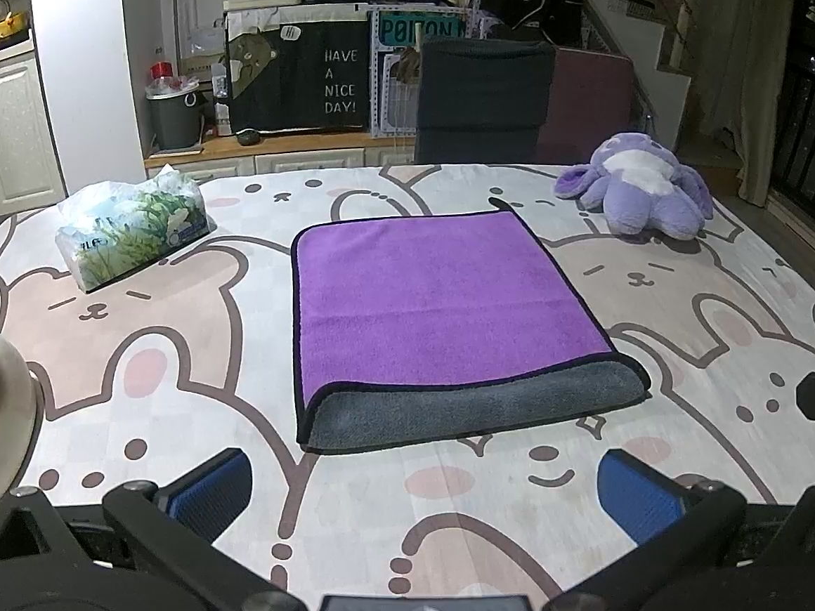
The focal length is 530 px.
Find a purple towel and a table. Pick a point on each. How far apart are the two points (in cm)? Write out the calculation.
Purple towel: pixel (447, 296), depth ≈ 53.5 cm
Table: pixel (742, 310), depth ≈ 56.1 cm
Gap in the image plane ≈ 36.9 cm
Depth gap = 56.1 - 53.5 = 2.6 cm
Total distance = √(gap in the image plane² + depth gap²) = √(36.9² + 2.6²) = 37.0 cm
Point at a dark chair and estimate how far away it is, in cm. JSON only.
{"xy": [483, 100], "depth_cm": 133.0}
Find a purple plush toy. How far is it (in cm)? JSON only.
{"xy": [637, 191], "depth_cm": 64.1}
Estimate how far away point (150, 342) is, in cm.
46.3
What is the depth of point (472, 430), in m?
0.406
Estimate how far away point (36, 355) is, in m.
0.434
